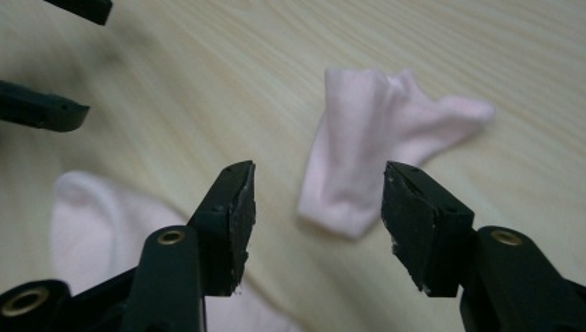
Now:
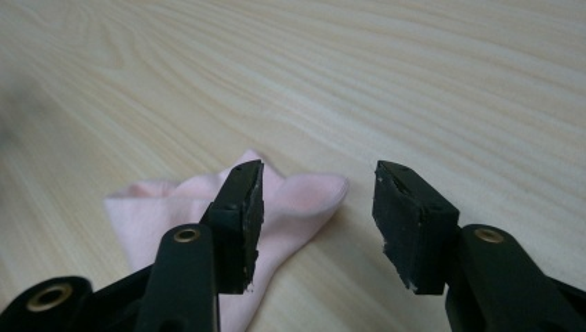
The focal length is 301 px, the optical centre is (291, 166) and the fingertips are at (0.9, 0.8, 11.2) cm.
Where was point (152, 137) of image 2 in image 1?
[285, 75]
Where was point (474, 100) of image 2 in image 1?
out of view
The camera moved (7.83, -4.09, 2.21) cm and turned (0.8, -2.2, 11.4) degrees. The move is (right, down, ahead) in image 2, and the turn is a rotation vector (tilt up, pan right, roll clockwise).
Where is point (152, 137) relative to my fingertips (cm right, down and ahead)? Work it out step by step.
Same point in image 1: (285, 75)
Lens distortion: small
Without the rotation = (285, 75) rotated by (-0.8, 2.2, -11.4) degrees = (279, 81)
Disparity in x = 279 - 152 = 127 px
Pixels from centre = 279 - 291 = -12 px
Depth = (focal length · move right - pixels from centre · move ahead) / disparity = (301 · 7.83 - (-12) · 2.21) / 127 = (2356.83 - (-26.52)) / 127 = 2383.35 / 127 = 18.8 cm
Right of the camera = (x - centre x) · depth / focal length = (152 - 291) · 18.8 / 301 = -8.7 cm
Down from the camera = (y - centre y) · depth / focal length = (137 - 166) · 18.8 / 301 = -1.8 cm
From the fingertips = (right, down, depth) - fingertips = (-8.7, -1.8, 18.8) - (0.9, 0.8, 11.2) = (-9.6, -2.6, 7.6) cm
Between the fingers? no
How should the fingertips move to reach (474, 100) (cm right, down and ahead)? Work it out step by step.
Same point in image 1: out of view, so can't triangulate
Depth by eye ≈ 14.8 cm
Right of the camera = (x - centre x) · depth / focal length = (474 - 291) · 14.8 / 301 = 9.0 cm
Down from the camera = (y - centre y) · depth / focal length = (100 - 166) · 14.8 / 301 = -3.2 cm
From the fingertips = (right, down, depth) - fingertips = (9.0, -3.2, 14.8) - (0.9, 0.8, 11.2) = (8.1, -4.0, 3.6) cm
Between the fingers? no
